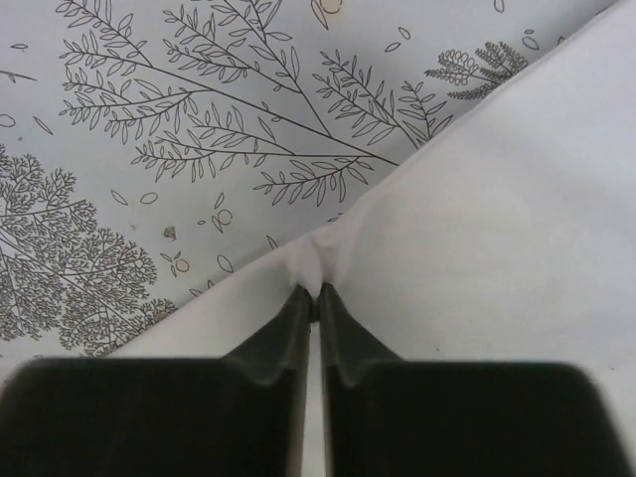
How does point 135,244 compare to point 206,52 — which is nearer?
point 206,52

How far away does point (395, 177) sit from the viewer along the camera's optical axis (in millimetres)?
141

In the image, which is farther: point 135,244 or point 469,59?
point 135,244

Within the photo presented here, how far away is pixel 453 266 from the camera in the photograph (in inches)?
5.81

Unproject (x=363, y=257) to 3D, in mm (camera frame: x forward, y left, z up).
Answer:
(150, -17, -6)

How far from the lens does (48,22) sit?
5.22 inches

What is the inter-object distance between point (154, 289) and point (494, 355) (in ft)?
0.47

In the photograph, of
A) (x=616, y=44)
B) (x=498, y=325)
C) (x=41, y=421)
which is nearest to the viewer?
(x=41, y=421)

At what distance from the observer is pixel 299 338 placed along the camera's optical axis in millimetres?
93

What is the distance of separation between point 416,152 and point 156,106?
0.309ft

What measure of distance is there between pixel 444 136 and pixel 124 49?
115 mm

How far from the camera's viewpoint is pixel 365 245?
14.9cm

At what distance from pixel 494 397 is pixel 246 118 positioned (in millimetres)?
127

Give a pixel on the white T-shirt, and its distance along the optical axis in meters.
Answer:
(477,228), 0.142 meters

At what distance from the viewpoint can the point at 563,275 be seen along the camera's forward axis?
0.474 ft

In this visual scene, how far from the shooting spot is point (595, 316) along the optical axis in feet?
0.49

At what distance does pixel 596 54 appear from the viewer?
121 mm

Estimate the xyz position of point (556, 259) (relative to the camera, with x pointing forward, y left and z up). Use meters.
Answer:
(0.143, -0.088, -0.006)
